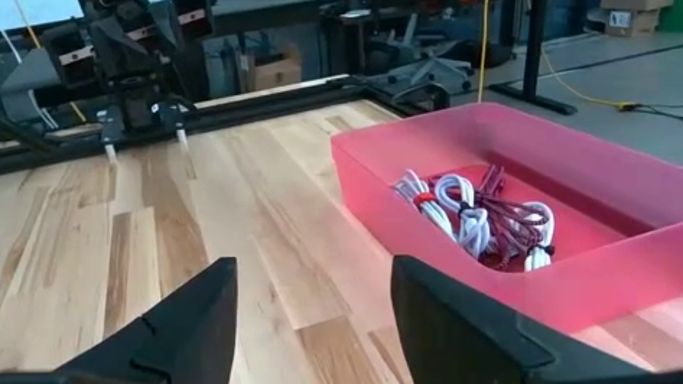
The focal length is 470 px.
<question>Tell me which way, left or right, the TCP should go for the pink bin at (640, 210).
[A] left [B] right</question>
<answer>B</answer>
<question>Determine the axial distance between the fingertips and the pink bin.
[A] 4.8 cm [B] 23.5 cm [C] 13.8 cm [D] 8.1 cm</question>
<answer>B</answer>
